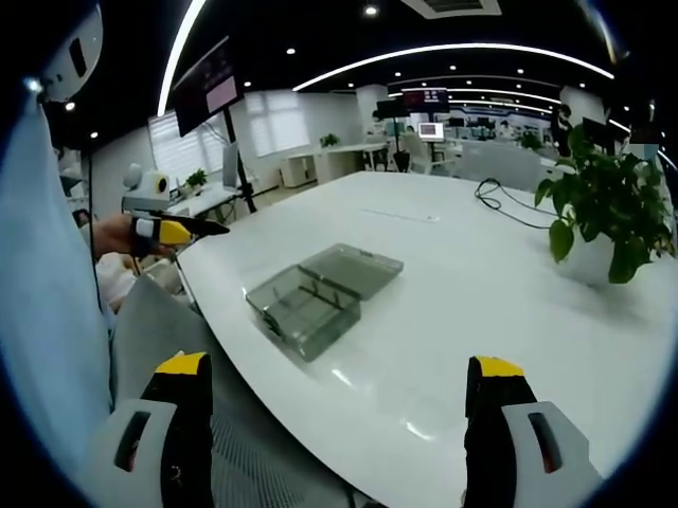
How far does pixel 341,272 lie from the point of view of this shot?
That's 40.5 cm.
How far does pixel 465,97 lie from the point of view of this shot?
That's 433.4 cm.
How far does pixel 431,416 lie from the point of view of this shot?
That's 18.4 cm.
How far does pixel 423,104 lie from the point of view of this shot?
That's 210.6 cm.
